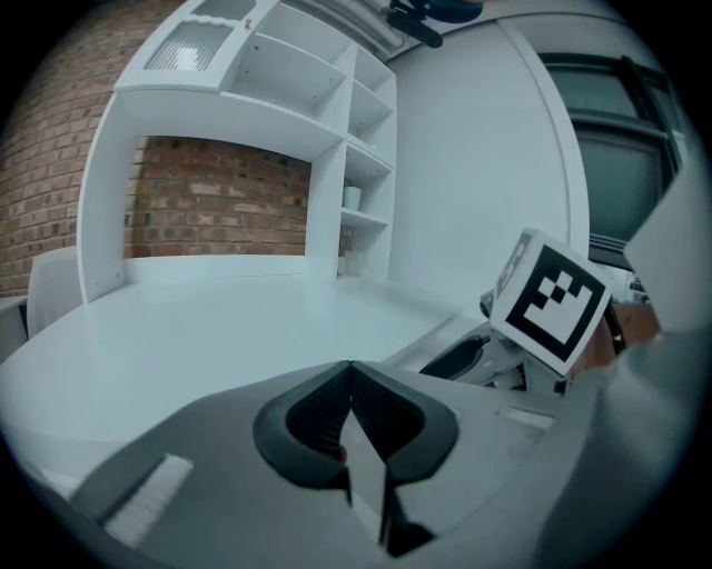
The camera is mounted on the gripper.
- what depth is the spot at pixel (287, 217) at
1. 0.338 m
2. 3.171 m
3. 1.504 m
4. 0.713 m
- 4. 0.713 m
- How far does the camera sit from the spot at pixel (480, 289)?
1. 0.441 m
2. 0.690 m
- 2. 0.690 m
- From this vantage point, how far off is the spot at pixel (383, 140)?
1. 1.322 m
2. 0.657 m
3. 2.663 m
4. 5.362 m
- 2. 0.657 m
- Please report the distance between the lens and the spot at pixel (396, 239).
1. 1.018 m
2. 6.678 m
3. 3.567 m
4. 1.905 m
- 1. 1.018 m
- Is the spot at pixel (223, 265) set back farther from the camera than the spot at pixel (486, 165)?
1. No
2. Yes
- 1. No
